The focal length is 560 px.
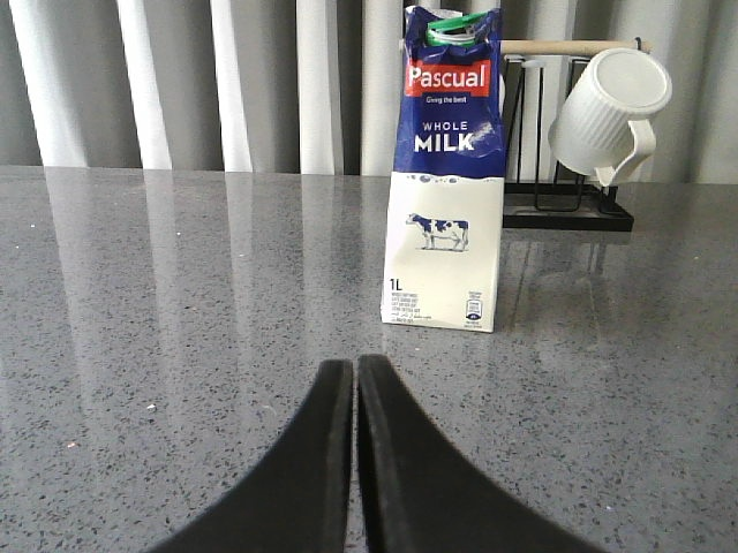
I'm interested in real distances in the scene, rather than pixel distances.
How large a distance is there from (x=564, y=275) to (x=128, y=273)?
0.357 meters

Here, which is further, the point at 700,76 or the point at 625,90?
the point at 700,76

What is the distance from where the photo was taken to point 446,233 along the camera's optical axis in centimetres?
36.1

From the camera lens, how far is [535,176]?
650mm

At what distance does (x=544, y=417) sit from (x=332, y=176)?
510mm

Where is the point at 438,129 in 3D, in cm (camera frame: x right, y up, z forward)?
(4.1, 7.3, 34.0)

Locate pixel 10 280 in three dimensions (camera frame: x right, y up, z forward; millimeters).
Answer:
(-285, -23, 454)

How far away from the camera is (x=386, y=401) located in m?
0.093

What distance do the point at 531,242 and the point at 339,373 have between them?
45.9 cm

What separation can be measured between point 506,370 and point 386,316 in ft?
0.293

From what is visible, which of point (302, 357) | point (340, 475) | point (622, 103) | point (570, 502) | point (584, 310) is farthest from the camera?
point (622, 103)

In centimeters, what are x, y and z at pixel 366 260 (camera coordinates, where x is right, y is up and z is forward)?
(-0.3, -0.9, 49.1)

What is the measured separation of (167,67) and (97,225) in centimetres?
26.9

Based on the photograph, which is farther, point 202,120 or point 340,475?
point 202,120

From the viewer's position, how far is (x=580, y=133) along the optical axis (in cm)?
52.5

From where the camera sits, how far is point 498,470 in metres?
0.265

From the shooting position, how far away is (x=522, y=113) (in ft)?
2.119

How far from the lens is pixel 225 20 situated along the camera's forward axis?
0.700 meters

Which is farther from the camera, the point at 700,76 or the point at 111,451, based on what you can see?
the point at 700,76

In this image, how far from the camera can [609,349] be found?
0.361 m

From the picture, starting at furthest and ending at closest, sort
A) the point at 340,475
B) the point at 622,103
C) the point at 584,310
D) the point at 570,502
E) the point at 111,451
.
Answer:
the point at 622,103 > the point at 584,310 > the point at 111,451 > the point at 570,502 > the point at 340,475

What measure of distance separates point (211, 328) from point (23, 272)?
20.0cm

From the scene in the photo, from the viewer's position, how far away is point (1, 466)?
0.267m
